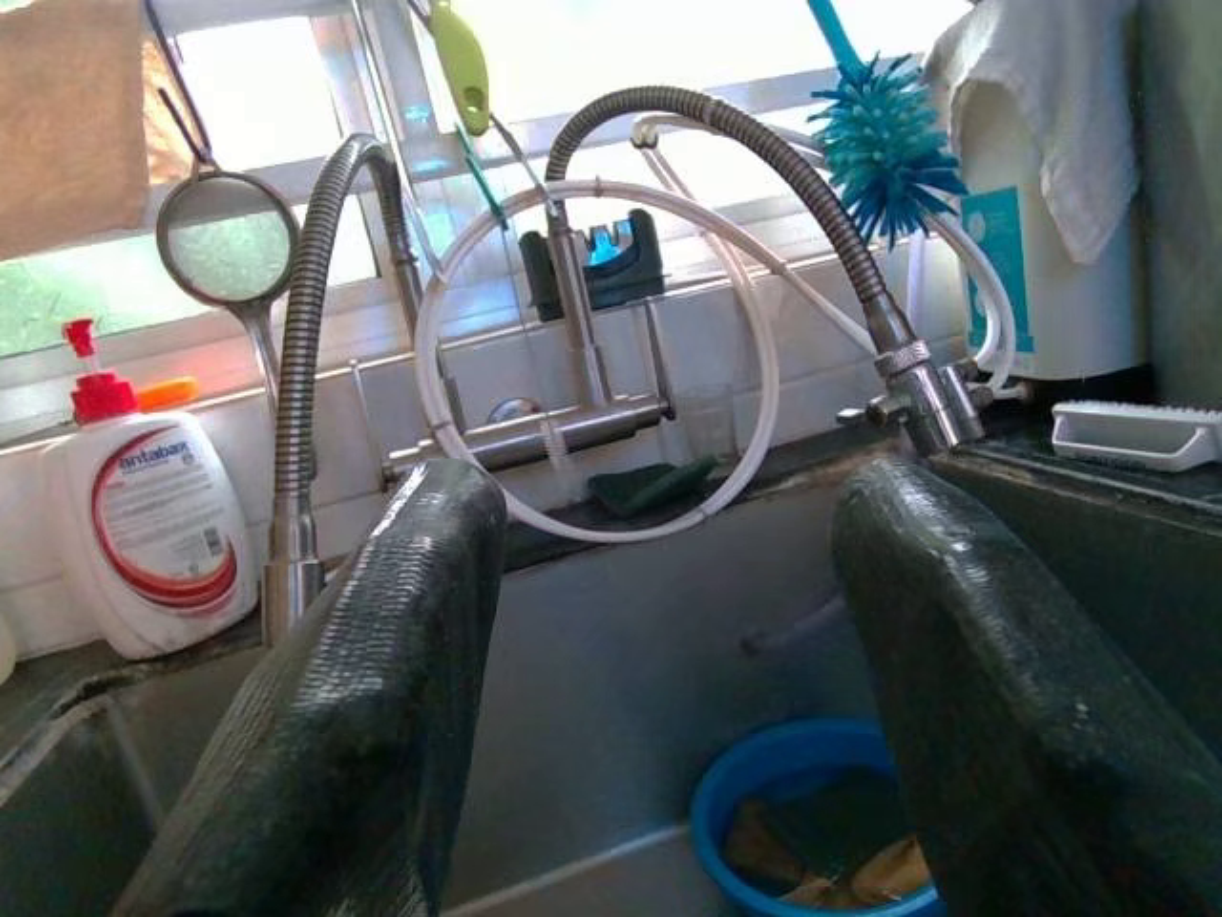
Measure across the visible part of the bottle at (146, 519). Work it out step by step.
Real span ~ 15.8 cm
Opposite edges: (106, 373), (182, 646)
Apparent span = sqrt((182 - 106)**2 + (646 - 373)**2) = 283 px
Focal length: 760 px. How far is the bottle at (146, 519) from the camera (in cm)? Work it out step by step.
Distance = focal length * real span / apparent span = 760 * 15.8 / 283 = 42.4 cm
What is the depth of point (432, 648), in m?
0.064
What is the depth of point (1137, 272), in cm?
42.1
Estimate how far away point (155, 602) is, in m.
0.412
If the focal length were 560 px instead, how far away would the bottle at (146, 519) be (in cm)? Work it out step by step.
Distance = focal length * real span / apparent span = 560 * 15.8 / 283 = 31.3 cm
